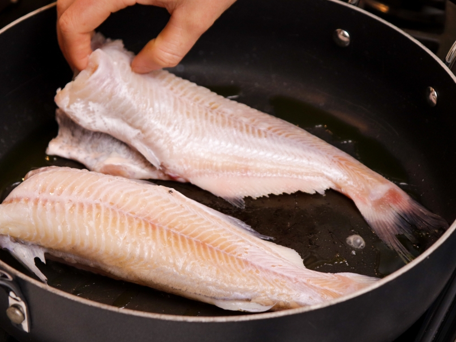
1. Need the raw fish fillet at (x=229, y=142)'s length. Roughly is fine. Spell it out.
ten inches
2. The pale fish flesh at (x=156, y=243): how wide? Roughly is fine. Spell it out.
two inches
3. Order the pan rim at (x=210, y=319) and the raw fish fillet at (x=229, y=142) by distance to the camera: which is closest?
the pan rim
